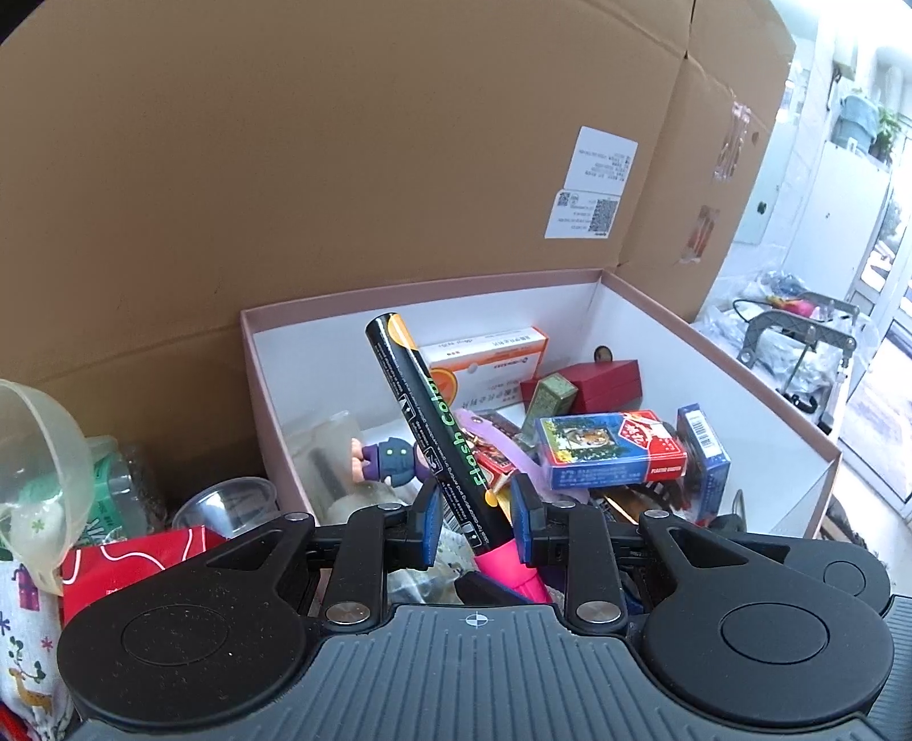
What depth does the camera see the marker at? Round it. 0.14 metres
